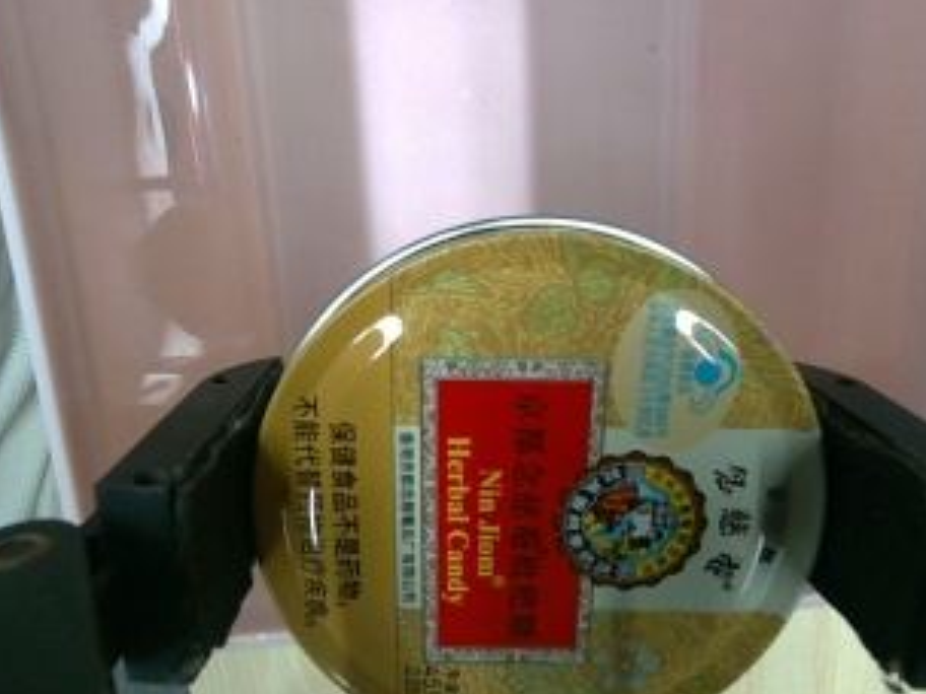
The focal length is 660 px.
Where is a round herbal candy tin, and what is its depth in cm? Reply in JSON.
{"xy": [540, 448], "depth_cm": 6.8}
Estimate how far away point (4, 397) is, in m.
0.29
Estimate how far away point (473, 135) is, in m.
0.22
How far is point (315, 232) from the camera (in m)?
0.23
